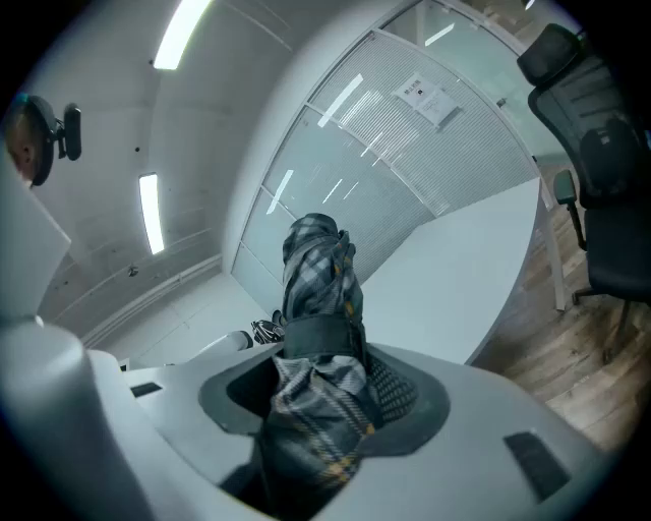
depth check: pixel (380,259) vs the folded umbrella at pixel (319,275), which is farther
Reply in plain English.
When pixel (380,259) and the folded umbrella at pixel (319,275) are compared by camera distance, the farther is pixel (380,259).
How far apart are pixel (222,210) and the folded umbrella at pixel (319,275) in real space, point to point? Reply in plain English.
The folded umbrella at pixel (319,275) lies at a distance from pixel (222,210) of about 2.73 m.
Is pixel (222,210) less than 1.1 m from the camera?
No
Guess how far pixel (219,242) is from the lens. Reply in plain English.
Looking through the camera, pixel (219,242) is about 2.43 m away.
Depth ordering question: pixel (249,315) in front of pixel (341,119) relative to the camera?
No
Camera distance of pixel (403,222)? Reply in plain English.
The range from the camera to pixel (403,222) is 1.28 m.
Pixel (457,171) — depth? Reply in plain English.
From the look of it, pixel (457,171) is 0.92 m from the camera.
